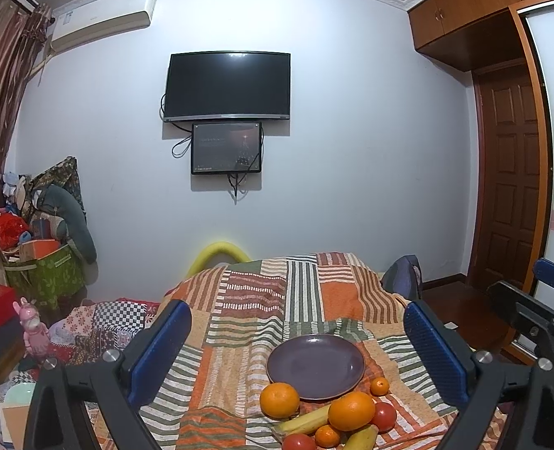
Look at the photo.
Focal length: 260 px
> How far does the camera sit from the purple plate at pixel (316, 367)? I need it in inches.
17.7 inches
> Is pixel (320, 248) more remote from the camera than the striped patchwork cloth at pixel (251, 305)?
Yep
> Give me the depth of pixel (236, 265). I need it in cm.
82.1 centimeters
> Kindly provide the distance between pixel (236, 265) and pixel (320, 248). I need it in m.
0.911 meters
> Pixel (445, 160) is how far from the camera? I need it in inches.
67.2 inches
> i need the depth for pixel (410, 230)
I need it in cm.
174.8 centimeters
